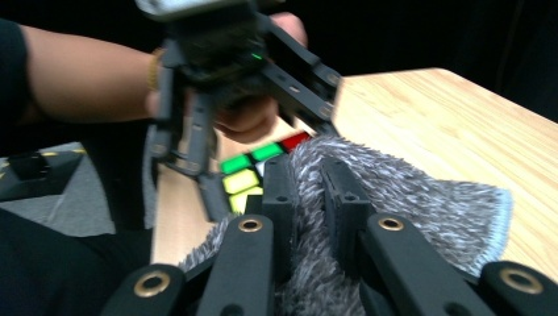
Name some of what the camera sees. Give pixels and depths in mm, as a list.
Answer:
- cloth [395,198]: 96 mm
- cube [250,171]: 149 mm

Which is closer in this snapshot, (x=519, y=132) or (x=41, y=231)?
(x=41, y=231)

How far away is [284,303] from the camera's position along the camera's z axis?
7.8 centimetres

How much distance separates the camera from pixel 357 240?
75 millimetres

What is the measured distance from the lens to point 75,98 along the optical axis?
0.983ft

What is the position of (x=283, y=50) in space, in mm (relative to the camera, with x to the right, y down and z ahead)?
(4, -67, 177)

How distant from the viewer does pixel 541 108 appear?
49.86 inches

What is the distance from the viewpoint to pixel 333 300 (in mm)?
76

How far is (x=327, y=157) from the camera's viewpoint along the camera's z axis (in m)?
0.10

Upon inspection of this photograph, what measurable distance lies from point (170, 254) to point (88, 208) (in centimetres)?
108.3

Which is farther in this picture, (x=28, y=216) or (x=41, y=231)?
(x=28, y=216)

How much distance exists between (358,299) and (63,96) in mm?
350

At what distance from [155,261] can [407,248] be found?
0.25 meters

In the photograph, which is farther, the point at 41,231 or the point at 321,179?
the point at 41,231

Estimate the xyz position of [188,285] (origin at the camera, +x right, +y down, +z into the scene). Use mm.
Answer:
(-19, 28, 62)

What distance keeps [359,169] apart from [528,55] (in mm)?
1565

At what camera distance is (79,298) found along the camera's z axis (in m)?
0.25

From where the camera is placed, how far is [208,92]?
6.58 inches
